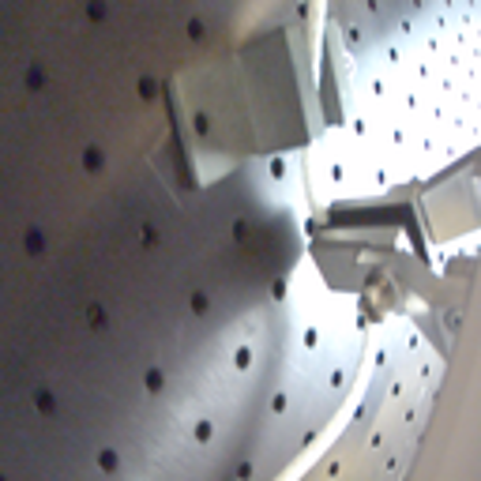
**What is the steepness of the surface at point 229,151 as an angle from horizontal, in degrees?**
1°

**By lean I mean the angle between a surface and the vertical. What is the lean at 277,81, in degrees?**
1°

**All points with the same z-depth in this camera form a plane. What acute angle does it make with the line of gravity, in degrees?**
54°

